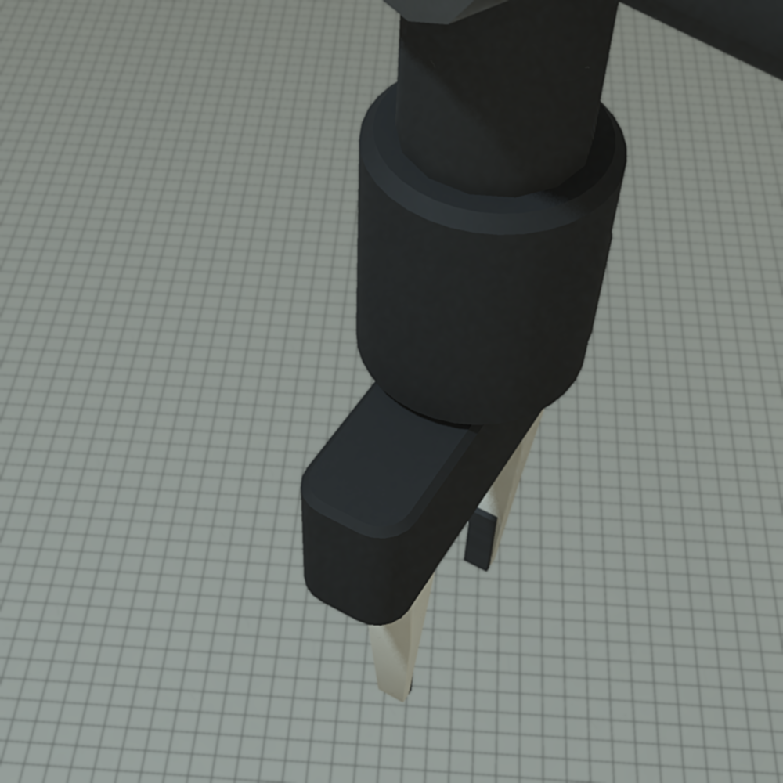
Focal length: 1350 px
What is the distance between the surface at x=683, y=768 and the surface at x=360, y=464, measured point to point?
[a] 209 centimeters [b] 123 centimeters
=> b
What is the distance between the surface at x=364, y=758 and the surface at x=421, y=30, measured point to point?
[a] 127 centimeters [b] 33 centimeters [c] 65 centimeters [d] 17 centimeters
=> a
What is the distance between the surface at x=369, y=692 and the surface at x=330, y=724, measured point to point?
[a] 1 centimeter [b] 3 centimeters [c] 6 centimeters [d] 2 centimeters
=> c
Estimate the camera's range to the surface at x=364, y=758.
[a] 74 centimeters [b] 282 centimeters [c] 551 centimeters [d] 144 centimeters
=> d
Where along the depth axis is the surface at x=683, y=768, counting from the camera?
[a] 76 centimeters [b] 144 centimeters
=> b
